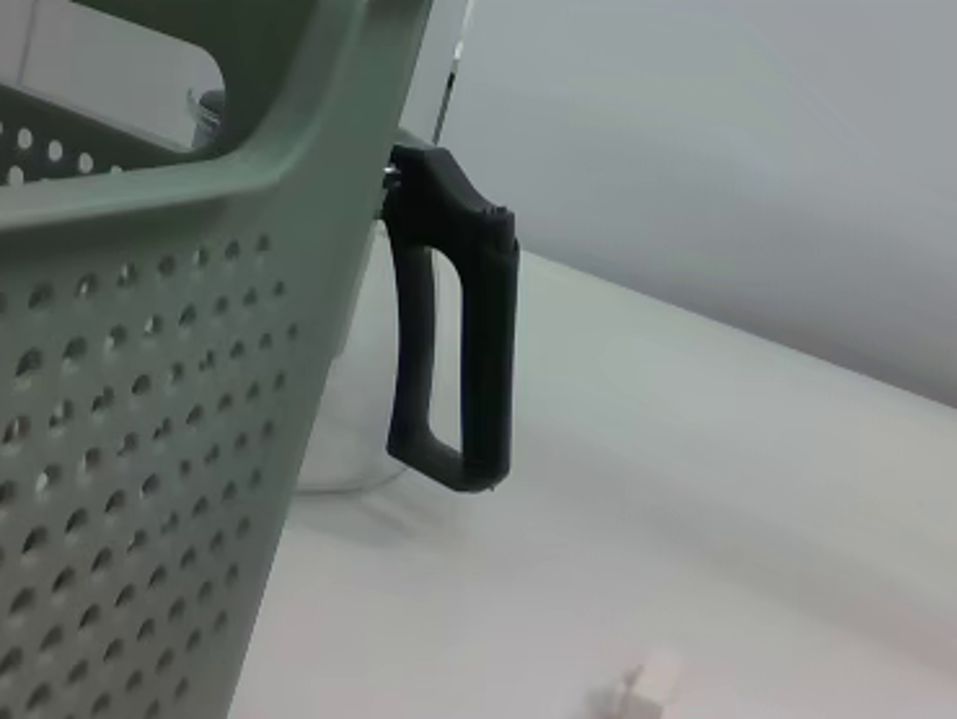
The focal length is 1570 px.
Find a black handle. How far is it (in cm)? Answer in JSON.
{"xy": [435, 210], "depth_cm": 49.1}
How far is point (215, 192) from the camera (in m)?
0.237
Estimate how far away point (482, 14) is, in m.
0.905
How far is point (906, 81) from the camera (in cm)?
80.7
